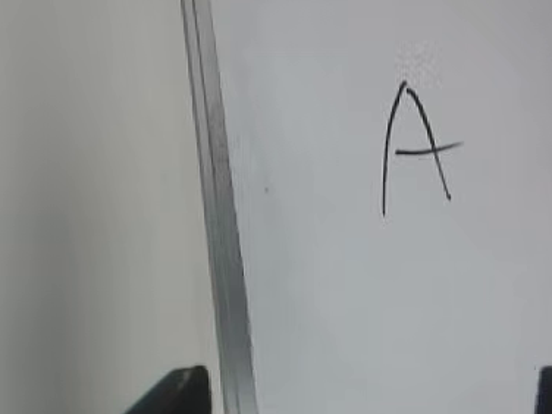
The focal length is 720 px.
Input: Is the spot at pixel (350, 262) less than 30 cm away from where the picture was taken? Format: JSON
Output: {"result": false}
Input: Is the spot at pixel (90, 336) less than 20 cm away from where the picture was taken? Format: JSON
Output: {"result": false}
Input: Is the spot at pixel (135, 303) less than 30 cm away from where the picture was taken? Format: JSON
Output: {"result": false}
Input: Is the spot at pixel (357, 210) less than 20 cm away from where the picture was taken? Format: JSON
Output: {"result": false}
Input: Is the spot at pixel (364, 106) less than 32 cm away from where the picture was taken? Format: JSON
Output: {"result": false}
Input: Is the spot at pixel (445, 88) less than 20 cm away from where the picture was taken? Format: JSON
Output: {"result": false}
